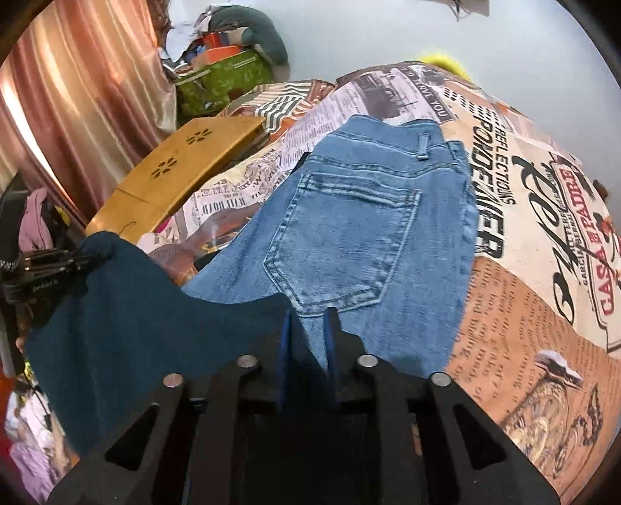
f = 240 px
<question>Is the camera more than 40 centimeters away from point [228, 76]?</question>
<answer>yes</answer>
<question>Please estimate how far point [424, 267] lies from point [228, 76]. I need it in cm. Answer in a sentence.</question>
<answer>From point [424, 267] to point [228, 76] it is 136.5 centimeters.</answer>
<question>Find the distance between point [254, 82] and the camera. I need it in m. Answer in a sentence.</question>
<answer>Looking through the camera, point [254, 82] is about 1.126 meters away.</answer>
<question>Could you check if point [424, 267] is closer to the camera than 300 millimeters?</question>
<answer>yes</answer>
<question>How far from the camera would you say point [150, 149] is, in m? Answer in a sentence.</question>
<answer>The estimated depth of point [150, 149] from the camera is 1.150 meters.</answer>
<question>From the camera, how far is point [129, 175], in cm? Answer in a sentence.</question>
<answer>The distance between the lens and point [129, 175] is 54.2 centimeters.</answer>
